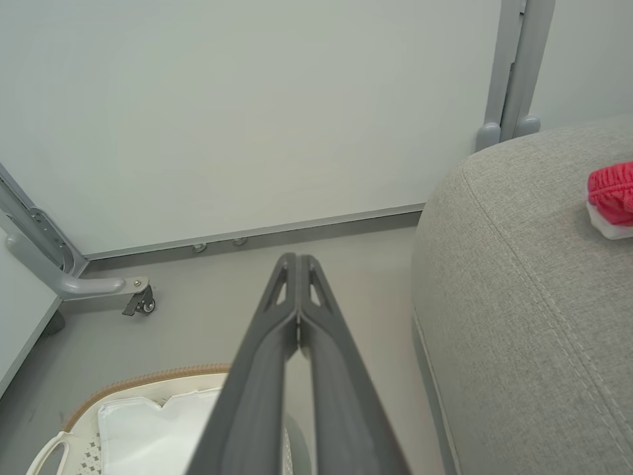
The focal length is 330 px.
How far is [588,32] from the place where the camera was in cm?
51.1

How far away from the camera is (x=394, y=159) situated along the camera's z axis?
2.099ft

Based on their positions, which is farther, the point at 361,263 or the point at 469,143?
the point at 361,263

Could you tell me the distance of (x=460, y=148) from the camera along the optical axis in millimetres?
632

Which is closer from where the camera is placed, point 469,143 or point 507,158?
point 507,158

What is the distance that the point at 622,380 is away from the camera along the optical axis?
7.00 inches

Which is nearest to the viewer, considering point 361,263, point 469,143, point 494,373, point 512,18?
point 494,373

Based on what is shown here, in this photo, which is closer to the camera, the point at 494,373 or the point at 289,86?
the point at 494,373

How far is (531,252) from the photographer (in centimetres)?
25.1

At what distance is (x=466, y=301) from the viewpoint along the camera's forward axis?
0.286 metres

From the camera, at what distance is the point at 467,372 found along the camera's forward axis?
27.8 cm

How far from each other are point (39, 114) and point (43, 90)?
5.2 centimetres

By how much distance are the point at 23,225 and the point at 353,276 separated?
726 mm

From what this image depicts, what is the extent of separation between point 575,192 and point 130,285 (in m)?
0.741

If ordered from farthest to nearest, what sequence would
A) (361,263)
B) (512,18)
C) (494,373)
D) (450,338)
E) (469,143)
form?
1. (361,263)
2. (469,143)
3. (512,18)
4. (450,338)
5. (494,373)

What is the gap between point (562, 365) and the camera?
0.201 metres

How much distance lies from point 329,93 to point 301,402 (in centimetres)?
50.9

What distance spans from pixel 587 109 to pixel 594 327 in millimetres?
570

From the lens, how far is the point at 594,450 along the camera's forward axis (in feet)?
0.566

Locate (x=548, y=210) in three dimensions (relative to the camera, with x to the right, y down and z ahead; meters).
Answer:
(0.179, -0.021, 0.265)

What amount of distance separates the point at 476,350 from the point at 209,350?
0.492m

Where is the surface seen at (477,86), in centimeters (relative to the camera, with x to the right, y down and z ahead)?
(26.8, -25.2, 56.0)

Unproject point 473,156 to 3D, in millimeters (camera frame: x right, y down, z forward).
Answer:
(172, -89, 369)
